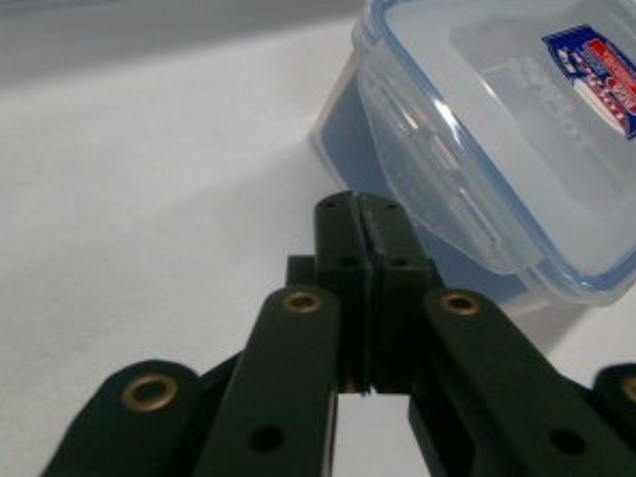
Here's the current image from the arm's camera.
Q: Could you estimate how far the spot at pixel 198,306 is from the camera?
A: It's roughly 15.6 cm from the lens.
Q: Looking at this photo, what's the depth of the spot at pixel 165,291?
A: Around 15.4 cm.
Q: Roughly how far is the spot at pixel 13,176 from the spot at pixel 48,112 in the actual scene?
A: They're about 2.8 cm apart.
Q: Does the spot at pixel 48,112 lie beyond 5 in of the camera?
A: Yes
